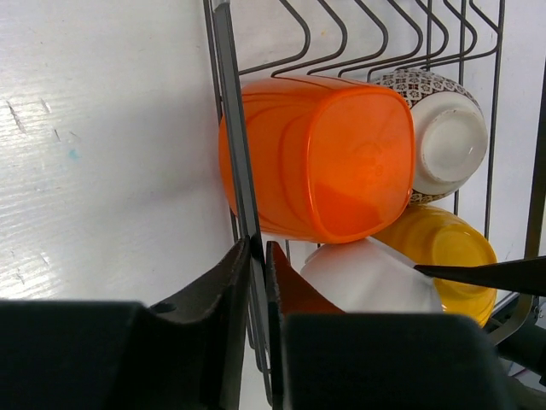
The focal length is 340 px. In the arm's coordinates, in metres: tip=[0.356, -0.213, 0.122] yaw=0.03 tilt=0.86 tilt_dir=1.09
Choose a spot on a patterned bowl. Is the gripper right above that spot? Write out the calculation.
Patterned bowl: pixel (452, 137)
Spot straight below the gripper: (258, 246)
Error right in the image ≈ 0.160 m
Error up in the image ≈ 0.054 m
Image right, in the arm's axes = (cos(yaw), sin(yaw)) = (cos(0.03), sin(0.03)) = (1.000, 0.030)
Image up, in the arm's axes = (-sin(yaw), cos(yaw)) = (-0.030, 1.000)
Move = error right · image right + error up · image up = 0.160 · (1.000, 0.030) + 0.054 · (-0.030, 1.000) = (0.158, 0.059) m
Goal = tip + move = (0.356, -0.213) + (0.158, 0.059) = (0.514, -0.154) m
Distance to move = √(0.158² + 0.059²) = 0.169 m
Lined up (within 0.02 m)? 0.169 ≥ 0.02, so no
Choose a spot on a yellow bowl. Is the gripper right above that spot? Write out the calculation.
Yellow bowl: pixel (432, 237)
Spot straight below the gripper: (258, 246)
Error right in the image ≈ 0.153 m
Error up in the image ≈ -0.018 m (measured in the arm's xy plane; from this camera angle, the point appears above the landing spot)
Image right, in the arm's axes = (cos(yaw), sin(yaw)) = (cos(0.03), sin(0.03)) = (1.000, 0.030)
Image up, in the arm's axes = (-sin(yaw), cos(yaw)) = (-0.030, 1.000)
Move = error right · image right + error up · image up = 0.153 · (1.000, 0.030) + (-0.018) · (-0.030, 1.000) = (0.154, -0.013) m
Goal = tip + move = (0.356, -0.213) + (0.154, -0.013) = (0.510, -0.226) m
Distance to move = √(0.154² + (-0.013)²) = 0.155 m
Lined up (within 0.02 m)? 0.155 ≥ 0.02, so no
